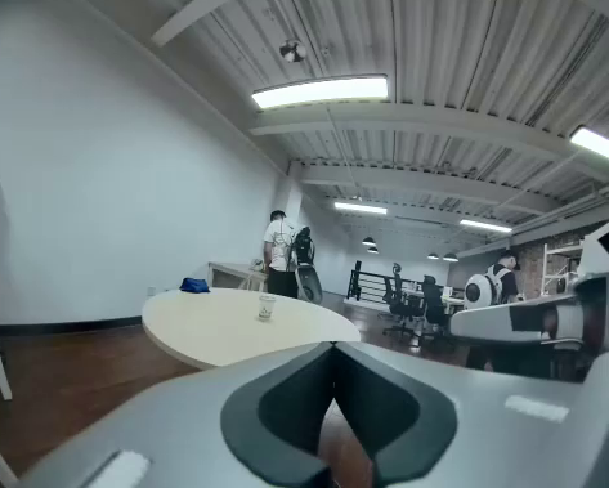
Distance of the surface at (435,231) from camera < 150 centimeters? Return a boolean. False
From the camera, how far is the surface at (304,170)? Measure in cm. The depth is 358.0 centimeters.
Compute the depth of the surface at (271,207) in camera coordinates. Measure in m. Close to 3.328 meters.
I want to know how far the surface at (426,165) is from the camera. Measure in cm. 248.7 centimeters.
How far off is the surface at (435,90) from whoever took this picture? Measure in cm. Roughly 129.8 centimeters.
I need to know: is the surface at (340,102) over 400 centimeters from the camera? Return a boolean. False
